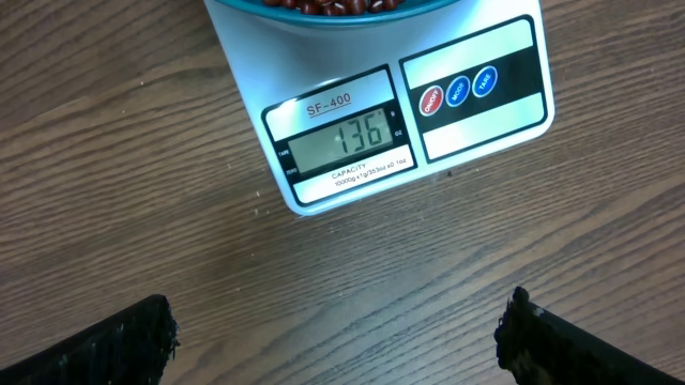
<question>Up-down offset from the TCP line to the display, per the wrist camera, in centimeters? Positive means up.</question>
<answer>1.8</answer>
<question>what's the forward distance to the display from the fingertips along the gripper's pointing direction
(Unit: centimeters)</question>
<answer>10.4</answer>
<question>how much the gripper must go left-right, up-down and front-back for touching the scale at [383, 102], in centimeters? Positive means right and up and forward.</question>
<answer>2.1, 3.6, 10.8</answer>
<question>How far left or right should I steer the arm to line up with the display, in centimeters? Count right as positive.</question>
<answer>0.4</answer>
